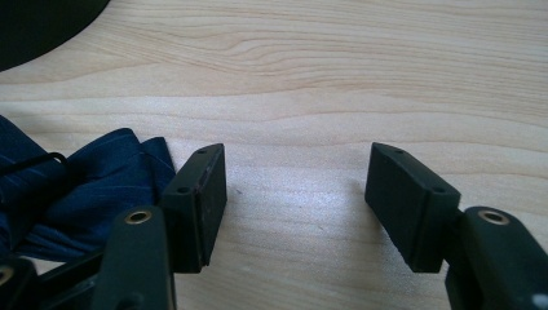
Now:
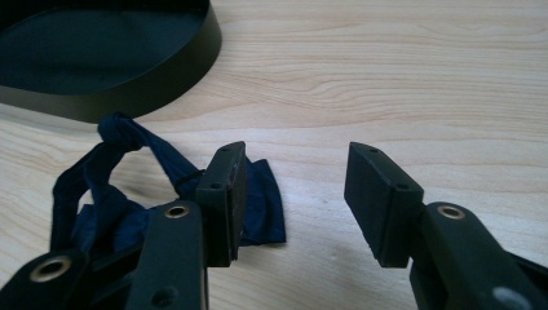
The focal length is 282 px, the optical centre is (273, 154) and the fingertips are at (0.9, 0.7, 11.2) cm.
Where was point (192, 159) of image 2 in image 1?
[59, 138]
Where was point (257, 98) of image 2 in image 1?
[159, 57]
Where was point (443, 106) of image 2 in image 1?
[383, 73]
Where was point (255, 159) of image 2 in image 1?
[148, 137]
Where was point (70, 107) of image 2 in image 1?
out of view
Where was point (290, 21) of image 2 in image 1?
out of view
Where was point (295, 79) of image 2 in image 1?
[209, 35]
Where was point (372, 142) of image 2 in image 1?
[303, 115]
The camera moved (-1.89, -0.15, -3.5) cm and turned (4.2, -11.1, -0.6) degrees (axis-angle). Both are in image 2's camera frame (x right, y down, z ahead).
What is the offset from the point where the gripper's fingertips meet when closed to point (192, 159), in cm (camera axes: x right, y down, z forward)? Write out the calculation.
In image 1: (59, 138)
Lens distortion: small
With the camera's turn undone = (59, 138) rotated by (-4.2, 11.1, 0.6) degrees = (135, 158)
Shift in x = 135 − 192 = -57 px
Pixels from centre = 135 − 273 = -138 px
Depth = (focal length × move right − pixels from centre × move ahead) / shift = (282 × (-1.89) − (-138) × (-3.5)) / (-57) = (-532.98 − 483) / (-57) = -1015.98 / (-57) = 17.8 cm
Right of the camera = (x − centre x) × depth / focal length = (192 − 273) × 17.8 / 282 = -5.1 cm
Down from the camera = (y − centre y) × depth / focal length = (159 − 154) × 17.8 / 282 = 0.3 cm
Offset = (right, down, depth) − fingertips = (-5.1, 0.3, 17.8) − (0.9, 0.7, 11.2) = (-6.0, -0.4, 6.6) cm
Would closing now pinch that exact spot? no
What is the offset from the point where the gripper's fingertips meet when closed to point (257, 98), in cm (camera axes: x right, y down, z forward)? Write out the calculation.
In image 1: (159, 57)
Lens distortion: small
With the camera's turn undone = (159, 57) rotated by (-4.2, 11.1, 0.6) degrees = (221, 83)
Shift in x = 221 − 257 = -36 px
Pixels from centre = 221 − 273 = -52 px
Depth = (focal length × move right − pixels from centre × move ahead) / shift = (282 × (-1.89) − (-52) × (-3.5)) / (-36) = (-532.98 − 182) / (-36) = -714.98 / (-36) = 19.9 cm
Right of the camera = (x − centre x) × depth / focal length = (257 − 273) × 19.9 / 282 = -1.1 cm
Down from the camera = (y − centre y) × depth / focal length = (98 − 154) × 19.9 / 282 = -4.0 cm
Offset = (right, down, depth) − fingertips = (-1.1, -4.0, 19.9) − (0.9, 0.7, 11.2) = (-2.0, -4.7, 8.7) cm
Would closing now pinch that exact spot? no
